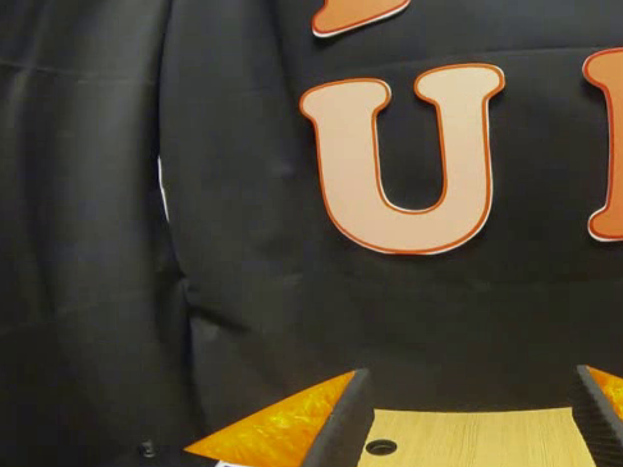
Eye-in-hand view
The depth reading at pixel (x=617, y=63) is 384 mm.
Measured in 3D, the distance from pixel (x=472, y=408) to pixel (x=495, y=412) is 40 mm.
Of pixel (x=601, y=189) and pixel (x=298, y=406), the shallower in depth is pixel (x=298, y=406).
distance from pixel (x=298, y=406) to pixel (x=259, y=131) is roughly 604 mm
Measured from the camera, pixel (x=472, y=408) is 588 mm away.
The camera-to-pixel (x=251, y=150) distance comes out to 670 mm.
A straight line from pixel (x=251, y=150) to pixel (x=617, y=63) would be 579 mm long.
